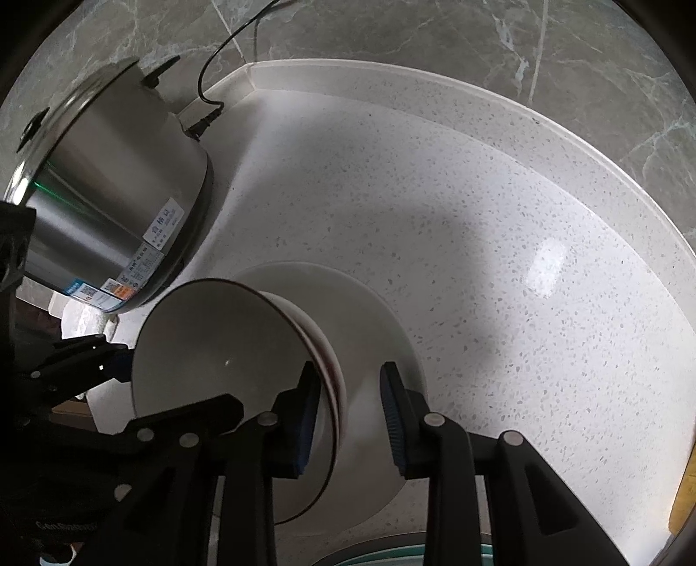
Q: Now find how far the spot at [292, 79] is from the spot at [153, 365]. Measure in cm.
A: 42.3cm
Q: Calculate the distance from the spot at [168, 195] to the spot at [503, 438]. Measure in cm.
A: 27.6cm
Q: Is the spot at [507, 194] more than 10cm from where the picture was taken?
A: yes
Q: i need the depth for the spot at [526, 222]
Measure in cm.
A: 19.1cm
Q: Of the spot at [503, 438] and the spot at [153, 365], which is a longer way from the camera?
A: the spot at [153, 365]
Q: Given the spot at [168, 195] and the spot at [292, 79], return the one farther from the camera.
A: the spot at [292, 79]
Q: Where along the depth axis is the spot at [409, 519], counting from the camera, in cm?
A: 14.2cm
